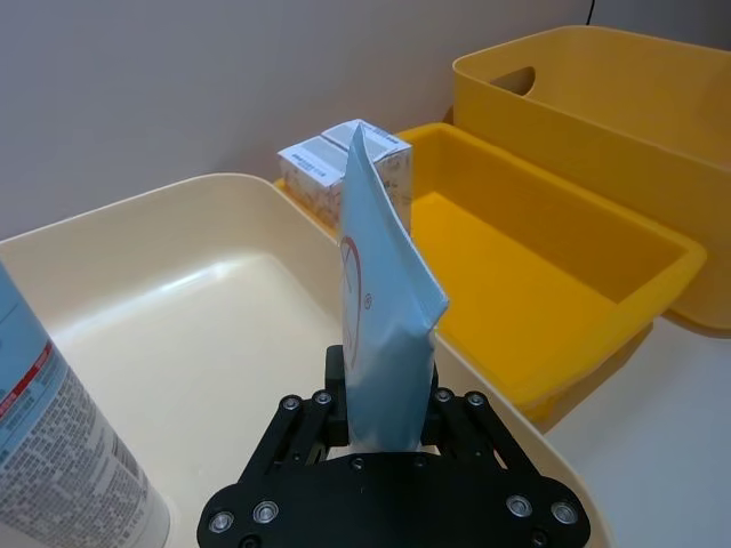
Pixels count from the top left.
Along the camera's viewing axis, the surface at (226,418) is 28 centimetres out.
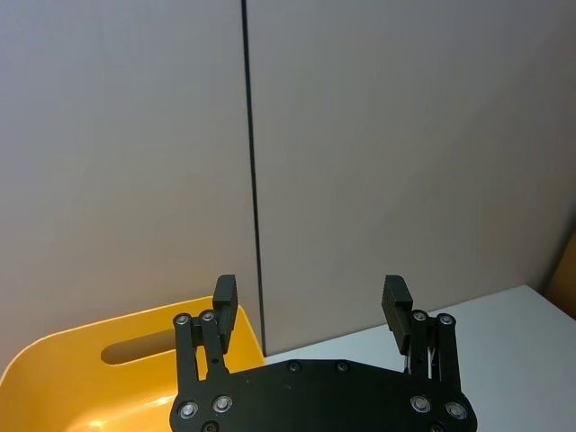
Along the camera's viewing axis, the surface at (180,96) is 26 centimetres out.
